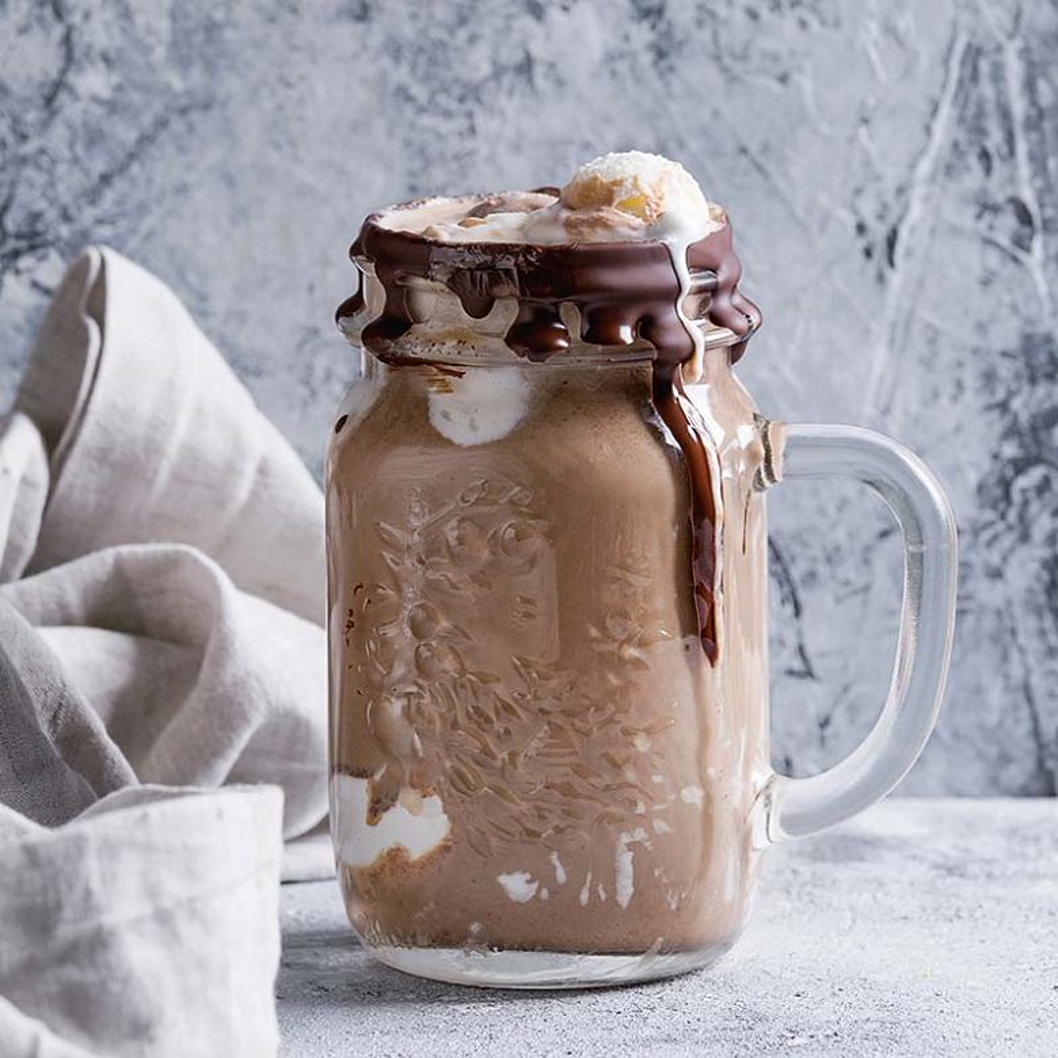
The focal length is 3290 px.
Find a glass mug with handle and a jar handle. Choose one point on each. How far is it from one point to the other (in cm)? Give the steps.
Glass mug with handle: at (577, 598), depth ≈ 53.0 cm
Jar handle: at (913, 631), depth ≈ 56.1 cm
Difference in the image plane ≈ 5.8 cm
Depth difference = 56.1 - 53.0 = 3.1 cm
Distance = sqrt(difference in the image plane^2 + depth difference^2) = sqrt(5.8^2 + 3.1^2) = 6.6 cm
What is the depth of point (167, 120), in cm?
70.4
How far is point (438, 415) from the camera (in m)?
0.54
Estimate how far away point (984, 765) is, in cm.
73.8
